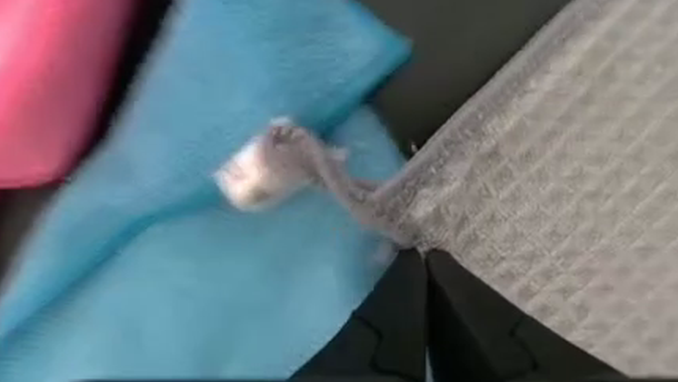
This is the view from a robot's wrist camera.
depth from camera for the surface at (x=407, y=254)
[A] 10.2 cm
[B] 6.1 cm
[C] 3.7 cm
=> A
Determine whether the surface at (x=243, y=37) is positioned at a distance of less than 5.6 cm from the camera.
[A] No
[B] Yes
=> A
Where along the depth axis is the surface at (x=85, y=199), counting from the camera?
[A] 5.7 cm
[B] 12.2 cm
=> B
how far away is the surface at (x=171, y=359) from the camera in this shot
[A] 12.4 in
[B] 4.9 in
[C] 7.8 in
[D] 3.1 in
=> B
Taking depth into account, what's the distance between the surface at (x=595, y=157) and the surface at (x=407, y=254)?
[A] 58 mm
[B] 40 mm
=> A
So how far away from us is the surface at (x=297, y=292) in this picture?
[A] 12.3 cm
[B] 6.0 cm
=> A
